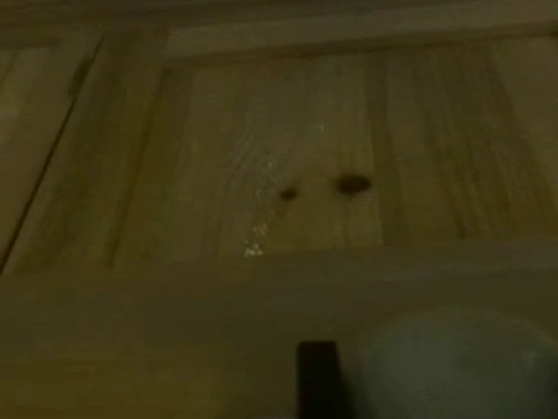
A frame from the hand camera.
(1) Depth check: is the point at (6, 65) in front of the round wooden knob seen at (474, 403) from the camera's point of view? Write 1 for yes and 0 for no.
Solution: 0
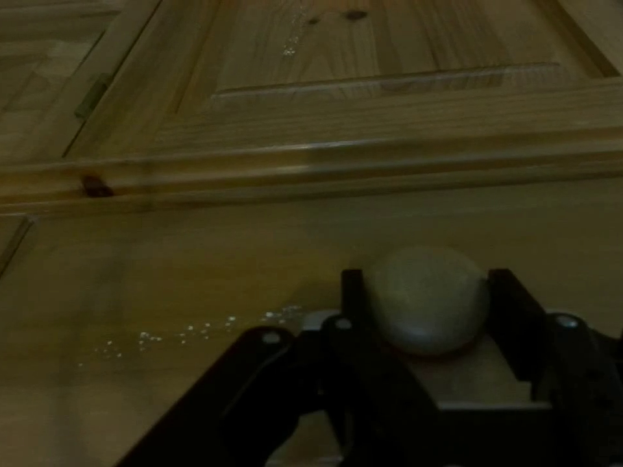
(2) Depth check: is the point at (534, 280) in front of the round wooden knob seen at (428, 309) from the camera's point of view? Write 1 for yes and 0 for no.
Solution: 0
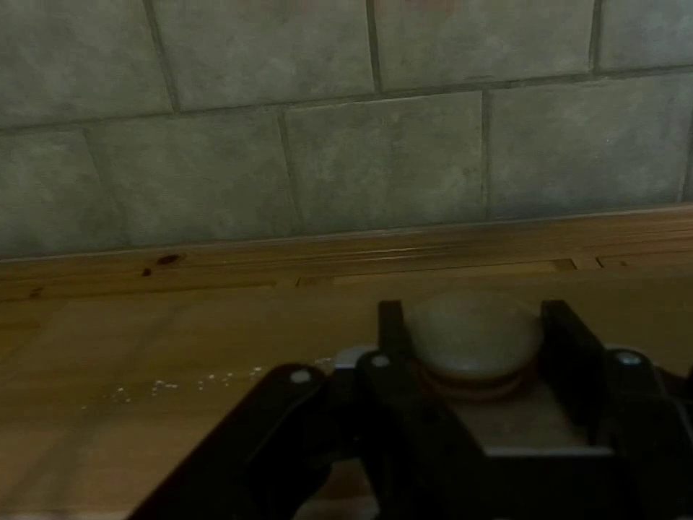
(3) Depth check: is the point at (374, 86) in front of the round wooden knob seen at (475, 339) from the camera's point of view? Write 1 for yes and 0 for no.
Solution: 0
